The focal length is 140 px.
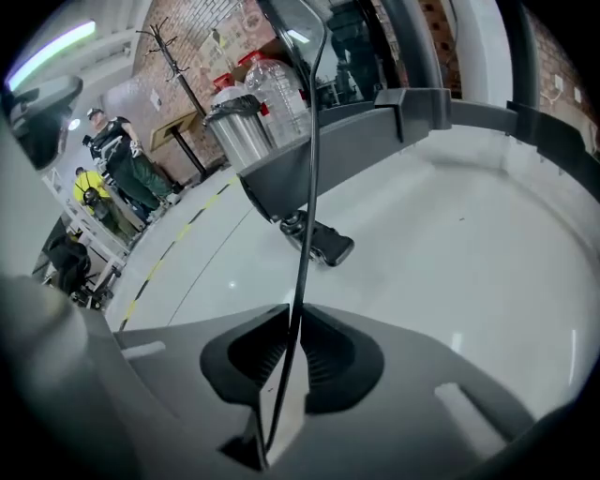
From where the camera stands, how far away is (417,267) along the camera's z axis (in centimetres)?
12.7

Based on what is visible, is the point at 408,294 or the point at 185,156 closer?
the point at 408,294

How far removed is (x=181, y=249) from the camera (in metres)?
0.350

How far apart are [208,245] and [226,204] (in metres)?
0.169

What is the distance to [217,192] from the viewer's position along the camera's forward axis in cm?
58.7

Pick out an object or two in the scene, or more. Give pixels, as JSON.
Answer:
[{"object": "cable", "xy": [314, 169]}]

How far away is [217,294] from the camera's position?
0.197 metres

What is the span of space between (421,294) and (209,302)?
11.03 inches

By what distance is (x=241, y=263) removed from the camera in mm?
221

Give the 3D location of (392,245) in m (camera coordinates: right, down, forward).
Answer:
(0.116, 0.010, 0.155)

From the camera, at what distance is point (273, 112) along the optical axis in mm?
517

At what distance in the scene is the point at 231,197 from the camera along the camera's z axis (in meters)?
0.446

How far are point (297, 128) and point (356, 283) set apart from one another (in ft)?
2.342

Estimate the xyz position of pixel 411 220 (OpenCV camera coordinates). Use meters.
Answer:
(0.155, -0.023, 0.164)

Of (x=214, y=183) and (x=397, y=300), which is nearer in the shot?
(x=397, y=300)

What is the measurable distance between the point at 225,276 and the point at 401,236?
0.266 metres

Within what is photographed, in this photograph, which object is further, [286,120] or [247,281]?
[286,120]

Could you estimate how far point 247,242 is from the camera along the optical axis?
0.252m
